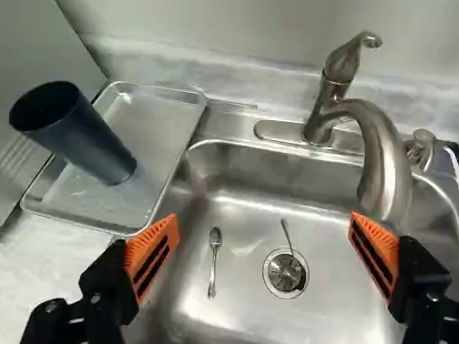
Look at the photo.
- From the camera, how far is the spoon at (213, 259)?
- Approximately 534 mm.
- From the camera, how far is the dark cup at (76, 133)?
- Approximately 285 mm.
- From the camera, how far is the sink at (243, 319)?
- Approximately 481 mm.
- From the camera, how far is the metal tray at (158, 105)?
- Approximately 499 mm.
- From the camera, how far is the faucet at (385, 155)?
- Approximately 207 mm.
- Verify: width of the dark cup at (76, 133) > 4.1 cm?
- Yes.
